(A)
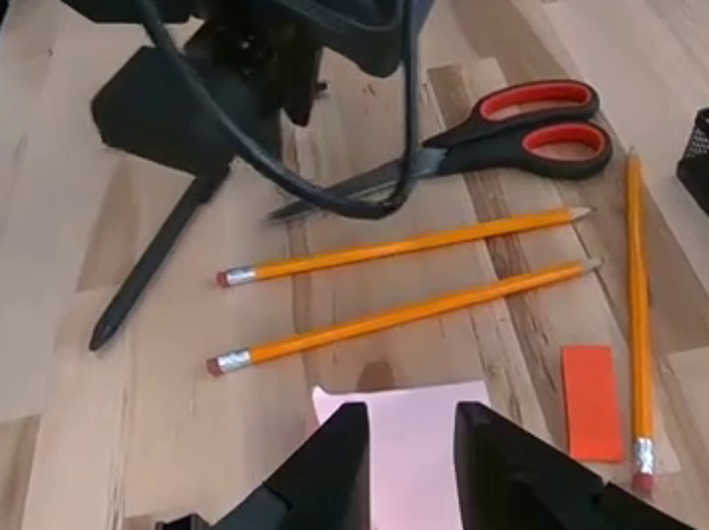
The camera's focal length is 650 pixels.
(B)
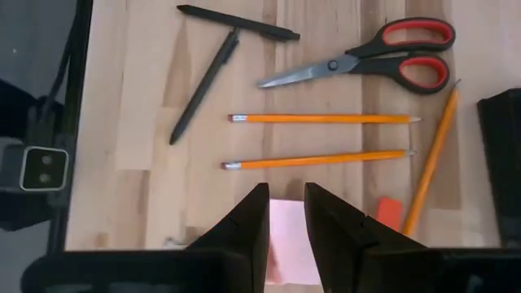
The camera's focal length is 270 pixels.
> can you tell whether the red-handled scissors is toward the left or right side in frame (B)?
Right
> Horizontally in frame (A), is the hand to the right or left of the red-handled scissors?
Left
